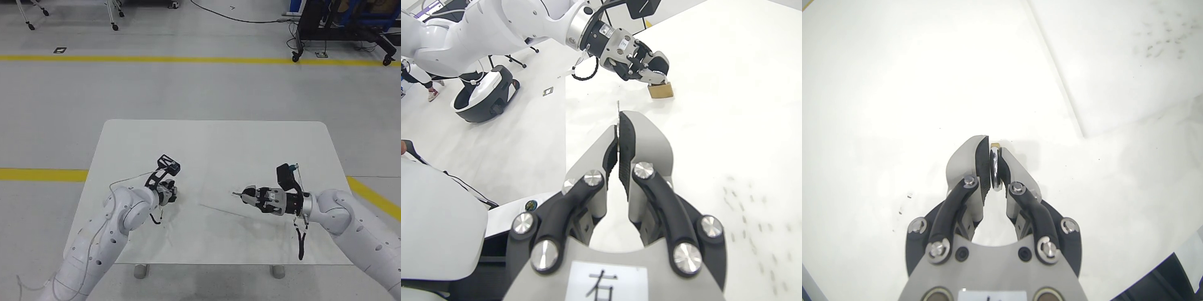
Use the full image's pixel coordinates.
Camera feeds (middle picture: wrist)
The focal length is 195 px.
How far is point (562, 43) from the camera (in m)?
0.325
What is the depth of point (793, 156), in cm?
22.6
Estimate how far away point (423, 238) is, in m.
0.280
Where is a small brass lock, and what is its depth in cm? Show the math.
Pixel: (659, 92)
Endpoints: (649, 93), (672, 88)
Span in the image = sqrt((672 - 649)**2 + (93 - 88)**2) = 24 px
Actual span ~ 4.3 cm
Distance = focal length * actual span / span in the image = 195 * 4.3 / 24 = 34.9 cm
